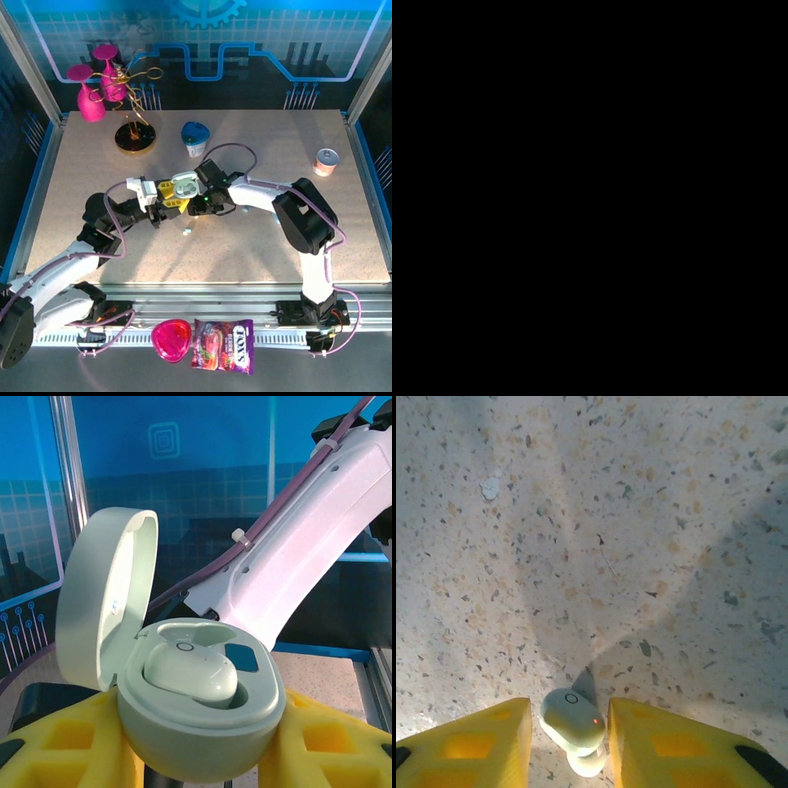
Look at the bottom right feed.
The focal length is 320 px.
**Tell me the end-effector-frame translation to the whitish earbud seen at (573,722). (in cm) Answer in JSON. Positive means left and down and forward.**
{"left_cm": -0.1, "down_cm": 0.4, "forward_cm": 0.0}

